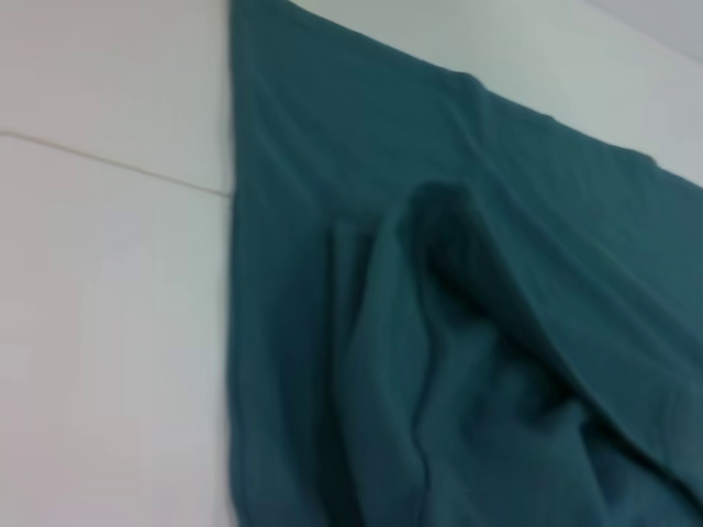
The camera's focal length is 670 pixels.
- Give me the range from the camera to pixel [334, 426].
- 23.5 cm
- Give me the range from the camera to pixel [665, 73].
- 80.7 cm
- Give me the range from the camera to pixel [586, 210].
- 43.7 cm
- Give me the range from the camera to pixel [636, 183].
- 52.2 cm
